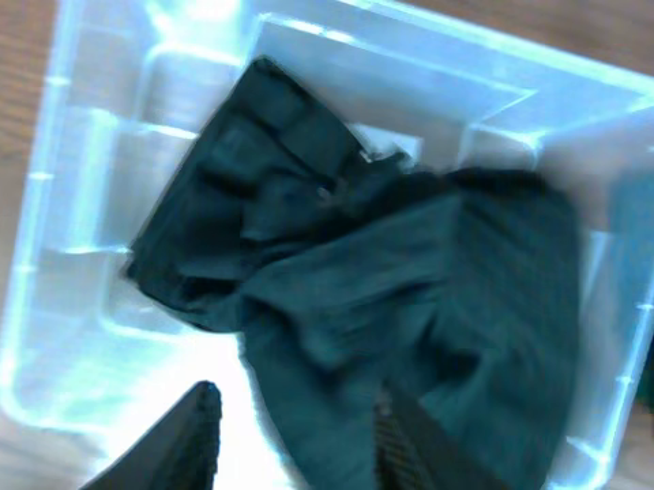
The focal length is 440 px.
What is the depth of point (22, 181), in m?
0.354
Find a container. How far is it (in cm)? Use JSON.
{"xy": [448, 89], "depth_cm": 32.7}
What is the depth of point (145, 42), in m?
0.323
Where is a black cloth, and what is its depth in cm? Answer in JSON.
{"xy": [387, 274], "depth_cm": 28.5}
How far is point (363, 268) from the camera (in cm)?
28.5
